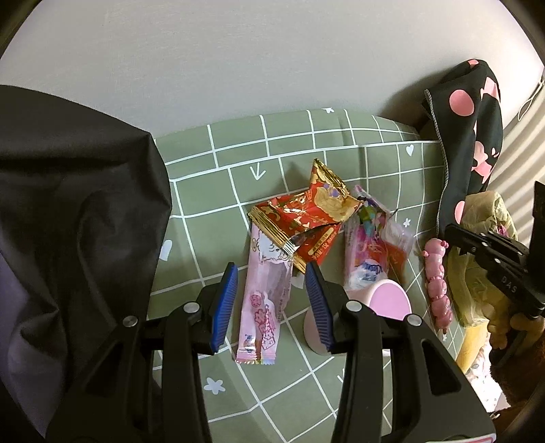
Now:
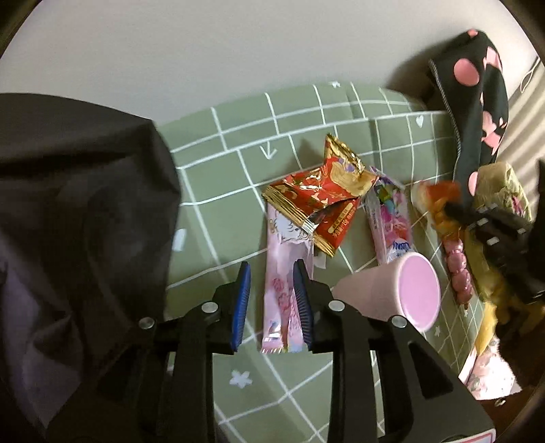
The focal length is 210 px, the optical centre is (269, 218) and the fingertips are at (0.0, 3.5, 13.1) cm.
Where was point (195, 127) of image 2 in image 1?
[189, 143]
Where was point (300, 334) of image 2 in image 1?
[274, 348]
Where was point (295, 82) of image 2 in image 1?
[290, 106]
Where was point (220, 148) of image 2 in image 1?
[212, 165]
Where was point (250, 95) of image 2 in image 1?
[245, 116]
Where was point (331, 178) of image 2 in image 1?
[315, 202]
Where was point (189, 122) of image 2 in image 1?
[184, 137]
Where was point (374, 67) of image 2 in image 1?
[370, 95]
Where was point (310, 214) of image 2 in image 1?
[292, 236]
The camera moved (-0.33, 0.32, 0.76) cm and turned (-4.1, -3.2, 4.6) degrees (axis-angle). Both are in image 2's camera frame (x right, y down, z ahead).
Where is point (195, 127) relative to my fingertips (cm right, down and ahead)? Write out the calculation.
Same point in image 1: (189, 143)
Lens distortion: too large to triangulate
Estimated depth ~ 14.8 cm
Right of the camera ~ -5.9 cm
Down from the camera ~ -7.2 cm
Offset = (right, down, depth) - fingertips = (-5.9, -7.2, 14.8) - (0.0, 3.5, 13.1) = (-5.9, -10.7, 1.7) cm
Between the fingers? no
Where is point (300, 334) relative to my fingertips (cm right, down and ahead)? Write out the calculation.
Same point in image 1: (274, 348)
Lens distortion: too large to triangulate
Estimated depth ~ 12.2 cm
Right of the camera ~ 2.0 cm
Down from the camera ~ 7.6 cm
Offset = (right, down, depth) - fingertips = (2.0, 7.6, 12.2) - (0.0, 3.5, 13.1) = (2.0, 4.1, -0.9) cm
Between the fingers? no
